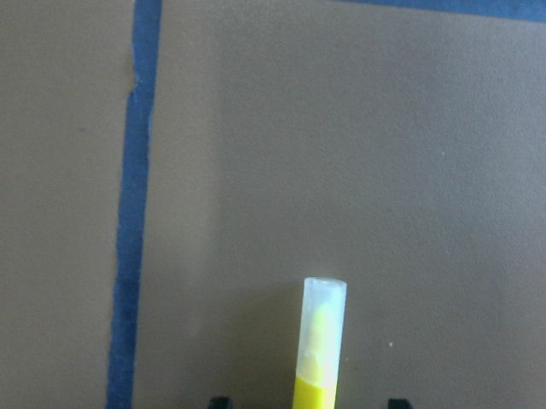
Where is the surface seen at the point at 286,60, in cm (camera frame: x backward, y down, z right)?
(-15.0, -5.4, 0.5)

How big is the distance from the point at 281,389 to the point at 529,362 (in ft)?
0.329

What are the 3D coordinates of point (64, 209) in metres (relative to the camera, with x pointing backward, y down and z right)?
(-0.150, 0.002, -0.080)

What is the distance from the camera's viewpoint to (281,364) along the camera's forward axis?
0.155m

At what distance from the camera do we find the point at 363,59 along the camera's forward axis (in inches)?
5.94

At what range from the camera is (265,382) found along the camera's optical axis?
0.155m

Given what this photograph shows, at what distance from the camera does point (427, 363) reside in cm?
15.7

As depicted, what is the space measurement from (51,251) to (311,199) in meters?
0.101

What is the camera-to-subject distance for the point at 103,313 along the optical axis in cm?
15.2

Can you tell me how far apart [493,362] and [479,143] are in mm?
88

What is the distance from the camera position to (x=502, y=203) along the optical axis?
0.155m

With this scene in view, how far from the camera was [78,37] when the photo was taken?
14.7 cm

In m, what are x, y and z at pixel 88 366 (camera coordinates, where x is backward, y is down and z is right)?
(-0.153, 0.064, -0.072)

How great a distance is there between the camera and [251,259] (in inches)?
6.01

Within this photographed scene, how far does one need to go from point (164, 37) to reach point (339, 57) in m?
0.066

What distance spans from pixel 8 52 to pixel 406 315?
0.598ft

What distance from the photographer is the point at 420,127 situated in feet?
0.500

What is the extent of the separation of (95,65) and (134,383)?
12.3cm
